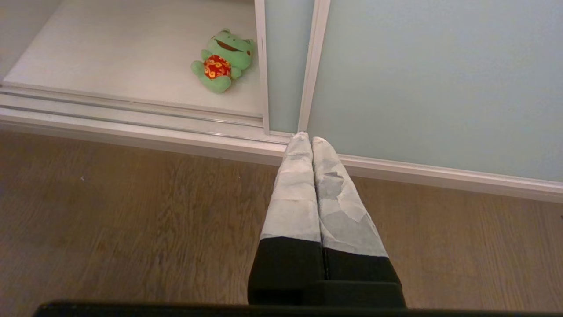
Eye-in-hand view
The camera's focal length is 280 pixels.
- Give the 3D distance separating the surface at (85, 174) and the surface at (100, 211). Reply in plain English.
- Approximately 4.7 inches.
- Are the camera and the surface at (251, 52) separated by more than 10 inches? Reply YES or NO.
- YES
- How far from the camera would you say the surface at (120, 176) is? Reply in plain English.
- That's 29.0 inches.
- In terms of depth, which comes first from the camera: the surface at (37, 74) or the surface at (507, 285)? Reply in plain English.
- The surface at (507, 285) is closer to the camera.
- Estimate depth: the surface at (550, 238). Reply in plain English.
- The depth is 28.4 inches.
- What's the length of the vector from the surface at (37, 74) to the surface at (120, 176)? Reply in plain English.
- roughly 14.8 inches
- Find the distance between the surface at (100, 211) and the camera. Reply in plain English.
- About 27.4 inches.
